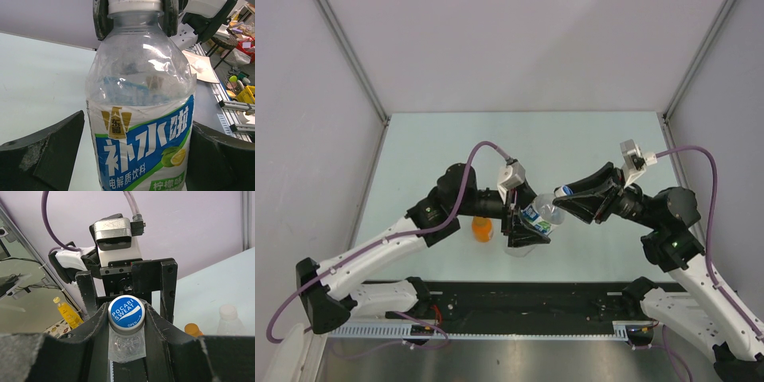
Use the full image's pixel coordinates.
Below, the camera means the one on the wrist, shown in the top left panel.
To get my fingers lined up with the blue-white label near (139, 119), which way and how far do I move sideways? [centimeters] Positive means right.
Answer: 0.7
